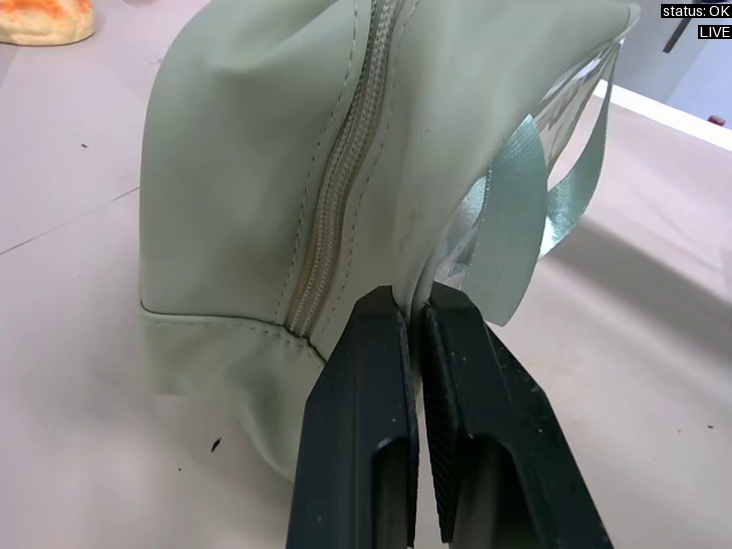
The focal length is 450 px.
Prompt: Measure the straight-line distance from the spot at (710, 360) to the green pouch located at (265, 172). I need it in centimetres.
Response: 29.5

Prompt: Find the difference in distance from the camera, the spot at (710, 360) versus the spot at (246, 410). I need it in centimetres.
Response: 12.5

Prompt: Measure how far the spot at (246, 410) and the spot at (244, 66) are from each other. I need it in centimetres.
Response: 10.3

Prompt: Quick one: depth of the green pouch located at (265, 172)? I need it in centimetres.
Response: 10.8

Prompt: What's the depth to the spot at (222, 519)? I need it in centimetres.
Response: 15.7

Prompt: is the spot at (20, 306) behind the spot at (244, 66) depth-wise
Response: yes

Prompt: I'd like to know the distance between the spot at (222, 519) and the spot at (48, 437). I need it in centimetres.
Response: 7.2

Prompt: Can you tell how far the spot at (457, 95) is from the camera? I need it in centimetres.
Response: 8.3

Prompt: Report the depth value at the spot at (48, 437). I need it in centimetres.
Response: 16.5

